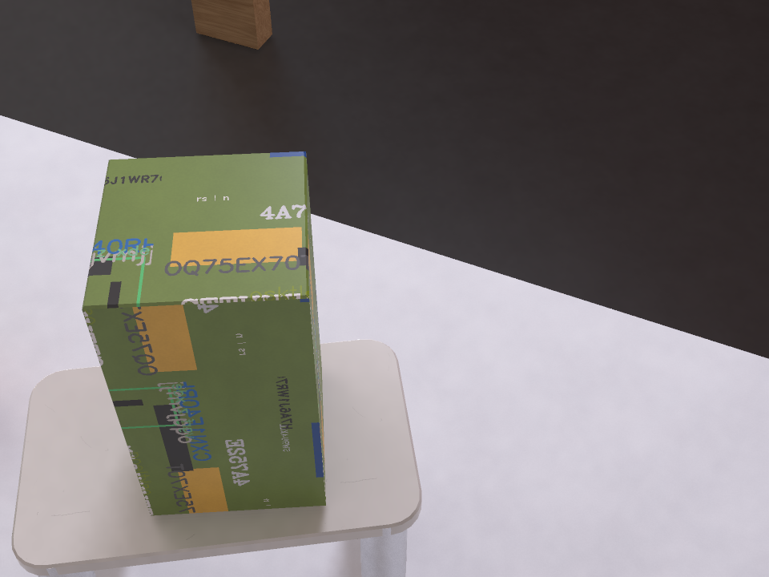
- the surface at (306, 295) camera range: 12.4 inches
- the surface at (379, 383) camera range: 17.7 inches
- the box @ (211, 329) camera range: 12.7 inches
